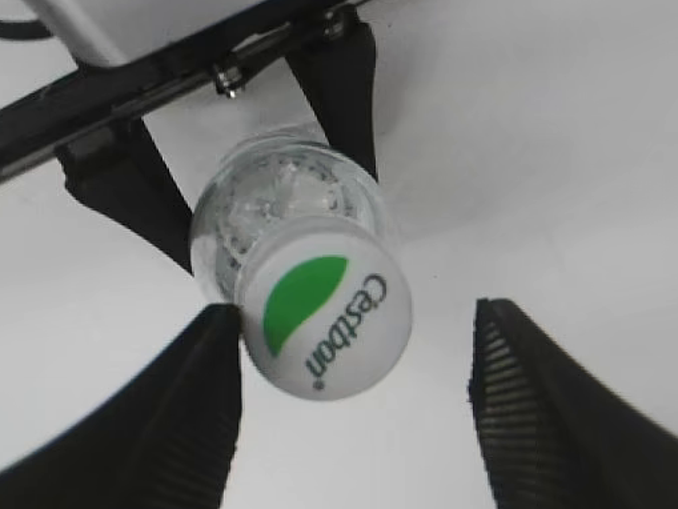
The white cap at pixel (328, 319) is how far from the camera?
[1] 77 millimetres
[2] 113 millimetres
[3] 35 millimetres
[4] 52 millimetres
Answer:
2
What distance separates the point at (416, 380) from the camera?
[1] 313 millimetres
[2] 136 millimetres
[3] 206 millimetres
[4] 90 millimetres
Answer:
1
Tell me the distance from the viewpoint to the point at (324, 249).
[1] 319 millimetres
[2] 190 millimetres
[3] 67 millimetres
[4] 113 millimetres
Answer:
4
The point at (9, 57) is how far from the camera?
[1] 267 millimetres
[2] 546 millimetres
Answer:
1
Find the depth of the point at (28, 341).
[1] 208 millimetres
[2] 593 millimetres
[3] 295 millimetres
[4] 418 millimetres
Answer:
3
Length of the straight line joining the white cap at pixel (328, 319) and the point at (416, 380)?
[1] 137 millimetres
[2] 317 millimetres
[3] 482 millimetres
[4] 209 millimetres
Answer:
4
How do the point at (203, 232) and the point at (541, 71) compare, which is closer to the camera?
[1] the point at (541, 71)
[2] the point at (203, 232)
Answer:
2
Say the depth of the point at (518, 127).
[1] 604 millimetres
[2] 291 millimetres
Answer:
2
